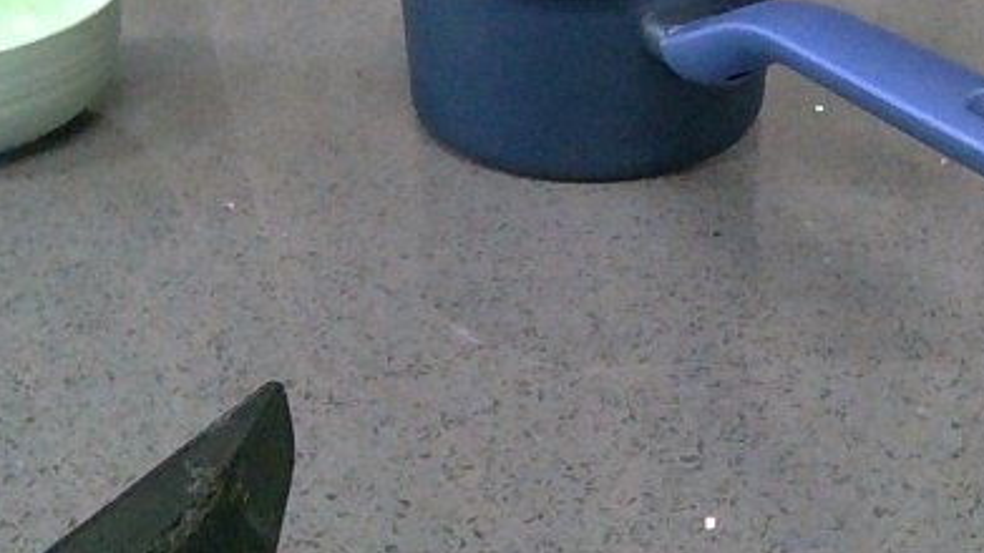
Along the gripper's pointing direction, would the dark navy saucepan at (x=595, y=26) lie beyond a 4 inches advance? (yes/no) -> Yes.
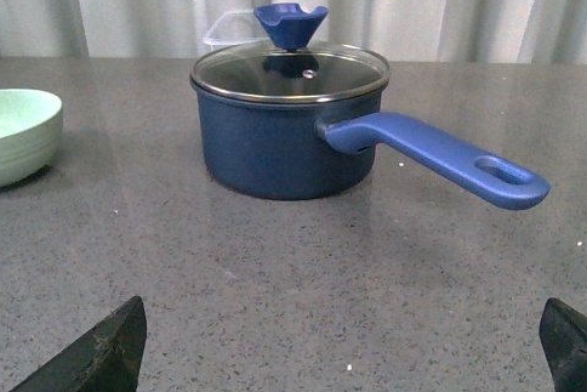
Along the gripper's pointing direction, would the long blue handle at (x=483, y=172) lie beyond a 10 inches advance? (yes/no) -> No.
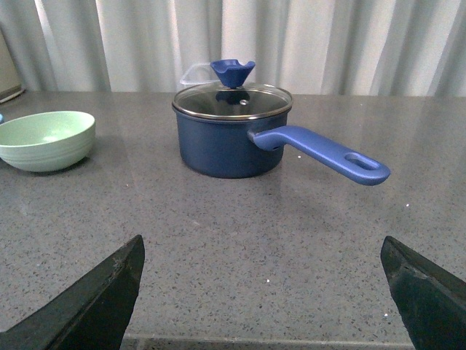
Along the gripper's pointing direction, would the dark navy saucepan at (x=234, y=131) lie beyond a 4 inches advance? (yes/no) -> Yes.
